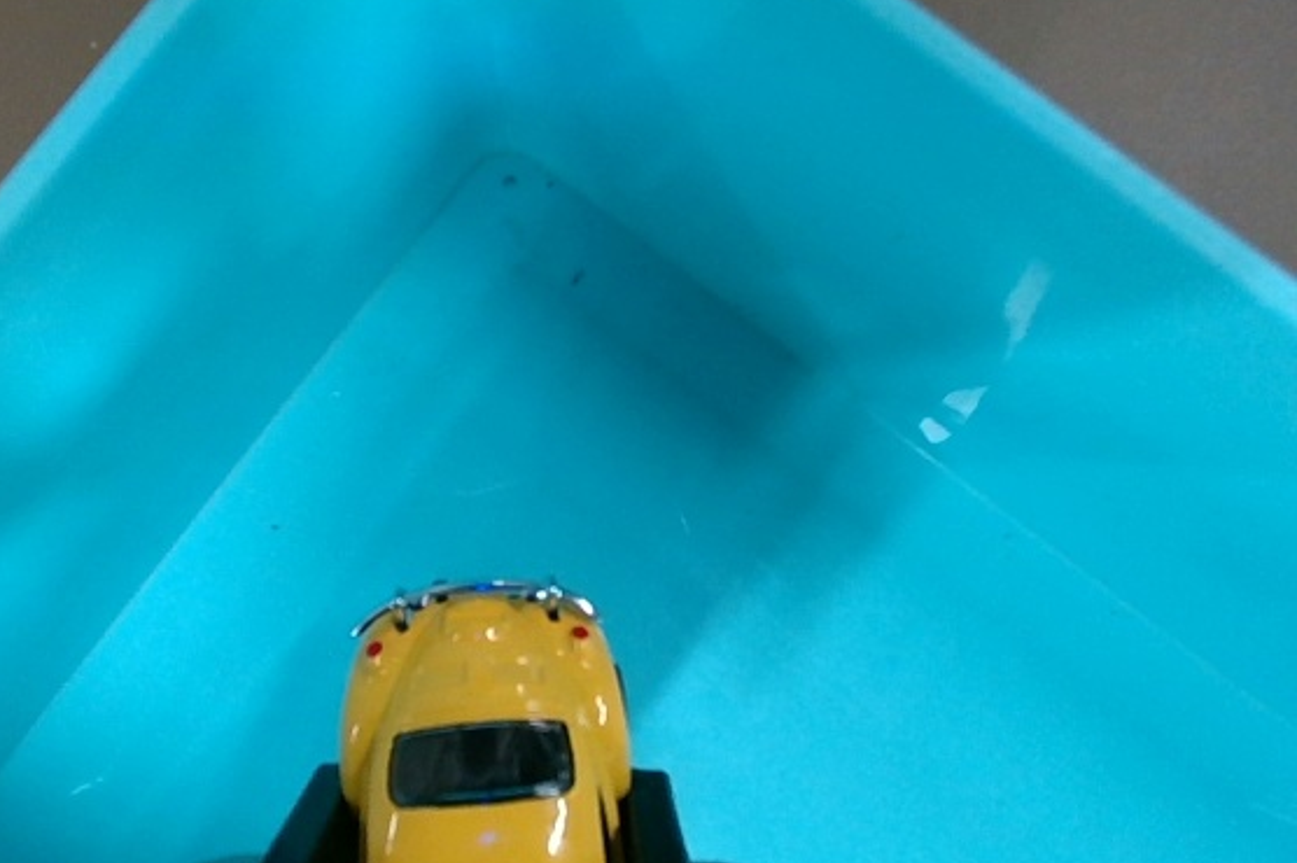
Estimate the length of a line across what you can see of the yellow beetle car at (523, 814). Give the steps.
Physical size: about 3.8 cm
Endpoints: (358, 814), (617, 814)
Size in the image = 617 - 358 = 259 px
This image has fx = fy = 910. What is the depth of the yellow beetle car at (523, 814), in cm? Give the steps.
Depth = focal length * physical size / size in the image = 910 * 3.8 / 259 = 13.4 cm
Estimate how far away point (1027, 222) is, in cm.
13.8
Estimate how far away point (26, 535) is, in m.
0.15
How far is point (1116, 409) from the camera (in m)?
0.16
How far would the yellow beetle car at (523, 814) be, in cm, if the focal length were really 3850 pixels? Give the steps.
Depth = focal length * physical size / size in the image = 3850 * 3.8 / 259 = 56.5 cm
